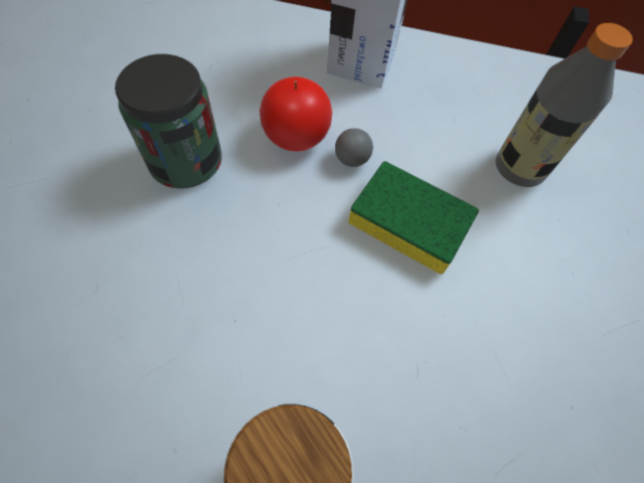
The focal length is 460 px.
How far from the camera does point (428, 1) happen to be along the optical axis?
2.156m

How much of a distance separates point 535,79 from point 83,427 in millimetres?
648

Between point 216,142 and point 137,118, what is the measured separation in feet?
0.309

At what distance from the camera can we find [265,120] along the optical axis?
0.486 meters

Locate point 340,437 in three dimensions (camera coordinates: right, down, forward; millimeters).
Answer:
(10, 108, 251)

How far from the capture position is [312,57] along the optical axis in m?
0.603

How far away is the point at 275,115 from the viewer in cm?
47.4

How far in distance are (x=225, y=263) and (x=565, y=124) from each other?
354mm

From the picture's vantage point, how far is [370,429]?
395mm

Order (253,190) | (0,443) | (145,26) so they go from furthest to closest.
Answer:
(145,26)
(253,190)
(0,443)

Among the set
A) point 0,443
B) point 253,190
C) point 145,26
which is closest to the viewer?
point 0,443

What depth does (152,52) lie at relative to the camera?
595 mm

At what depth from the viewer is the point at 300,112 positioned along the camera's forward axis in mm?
469

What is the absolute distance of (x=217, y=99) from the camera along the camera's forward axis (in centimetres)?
56.3

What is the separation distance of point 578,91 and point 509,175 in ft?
0.419

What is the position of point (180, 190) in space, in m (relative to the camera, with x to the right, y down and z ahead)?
(-0.155, -0.056, 0.499)

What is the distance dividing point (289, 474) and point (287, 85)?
37.3 centimetres

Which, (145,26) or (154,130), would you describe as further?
(145,26)

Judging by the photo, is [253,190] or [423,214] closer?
[423,214]

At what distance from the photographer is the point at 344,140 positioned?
0.492m

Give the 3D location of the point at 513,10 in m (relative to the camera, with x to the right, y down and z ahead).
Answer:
(0.906, -1.092, 2.153)

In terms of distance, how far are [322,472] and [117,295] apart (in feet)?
0.949
